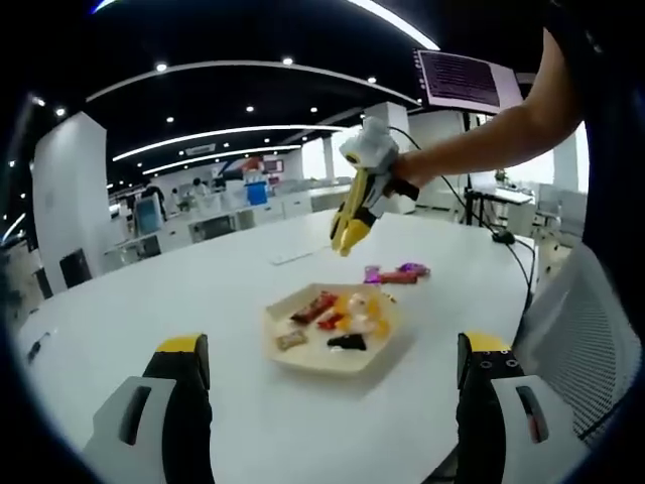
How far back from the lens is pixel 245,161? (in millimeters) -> Its depth is about 5614 mm.
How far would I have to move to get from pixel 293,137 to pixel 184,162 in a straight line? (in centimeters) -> I get 359.4 cm.
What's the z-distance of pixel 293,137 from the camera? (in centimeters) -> Estimated at 575.1 cm.
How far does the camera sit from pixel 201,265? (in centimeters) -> Its depth is about 65.2 cm.
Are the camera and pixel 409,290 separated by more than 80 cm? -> nope
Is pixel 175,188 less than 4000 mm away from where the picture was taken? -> nope
